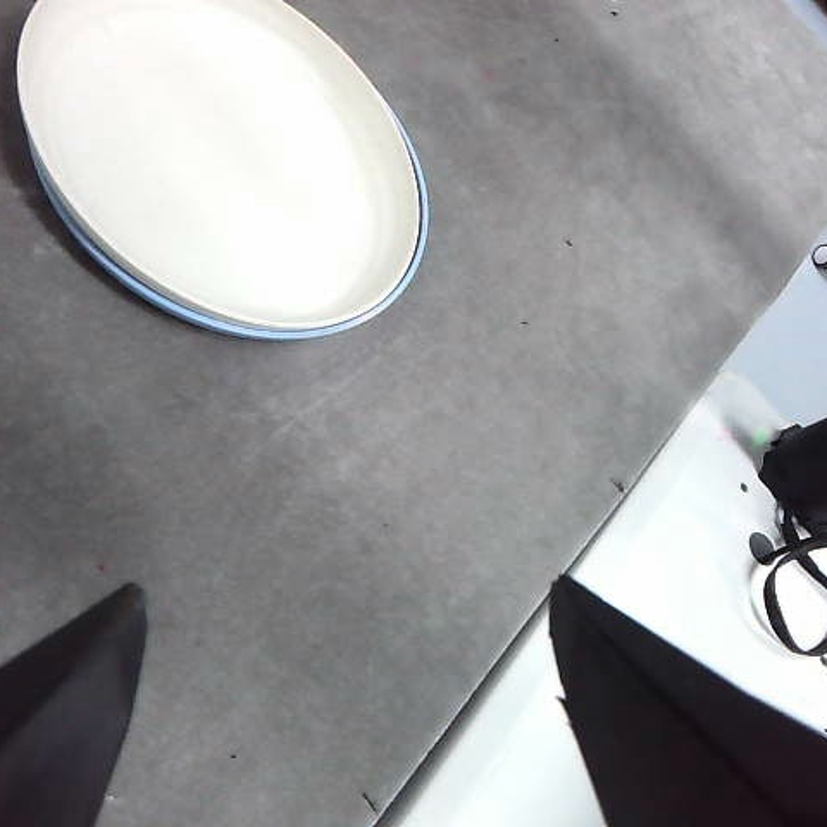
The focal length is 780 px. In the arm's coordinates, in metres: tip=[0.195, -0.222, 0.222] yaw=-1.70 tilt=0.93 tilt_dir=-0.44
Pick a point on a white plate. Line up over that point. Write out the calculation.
White plate: at (217, 155)
Going straight down, the gripper lands at: (144, 744)
Gap right in the picture ≈ -0.001 m
Gap up in the picture ≈ 0.273 m
Picture right, in the arm's axes = (cos(yaw), sin(yaw)) = (cos(-1.70), sin(-1.70)) = (-0.129, -0.992)
Picture up, in the arm's axes = (-sin(yaw), cos(yaw)) = (0.992, -0.129)
Move = gap right × picture right + gap up × picture up = -0.001 × (-0.129, -0.992) + 0.273 × (0.992, -0.129) = (0.271, -0.034) m
New position = tip + move = (0.195, -0.222) + (0.271, -0.034) = (0.466, -0.256) m
Length of the move = √(0.271² + (-0.034)²) = 0.273 m
Lined up already (within 0.02 m)? 0.273 ≥ 0.02, so no
